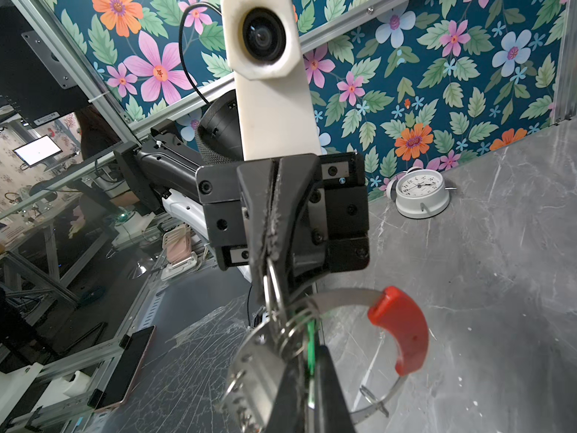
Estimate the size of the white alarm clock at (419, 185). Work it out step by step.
Actual size ≈ 12.5 cm
Edges: (416, 167), (426, 217)
Size in the image = sqrt((426 - 416)^2 + (217 - 167)^2) = 51 px
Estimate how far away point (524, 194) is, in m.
0.503
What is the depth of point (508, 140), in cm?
70.6
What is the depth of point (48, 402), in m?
0.596
